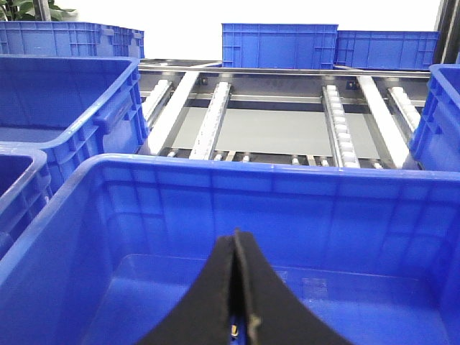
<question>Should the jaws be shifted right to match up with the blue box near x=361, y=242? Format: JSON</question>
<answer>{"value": true}</answer>
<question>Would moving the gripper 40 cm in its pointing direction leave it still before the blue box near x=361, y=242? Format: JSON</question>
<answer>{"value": false}</answer>
